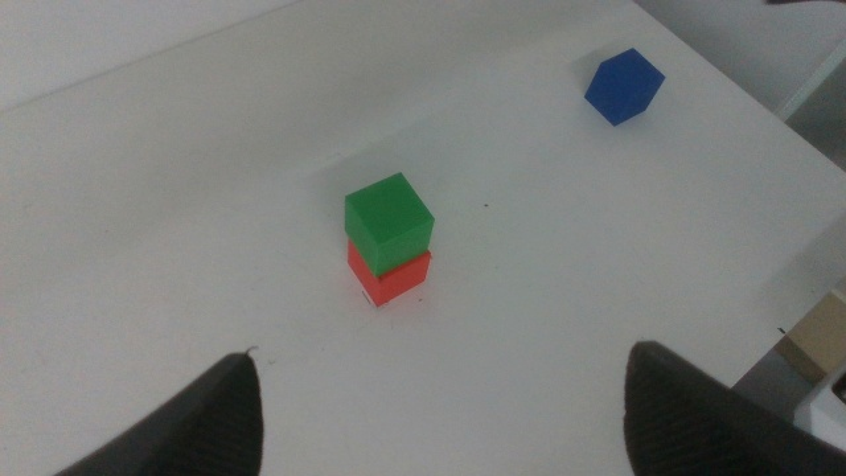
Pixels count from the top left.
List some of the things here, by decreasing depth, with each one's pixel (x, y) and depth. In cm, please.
blue cube: [623, 86]; 61.6 cm
red cube: [380, 290]; 48.4 cm
green cube: [389, 225]; 43.1 cm

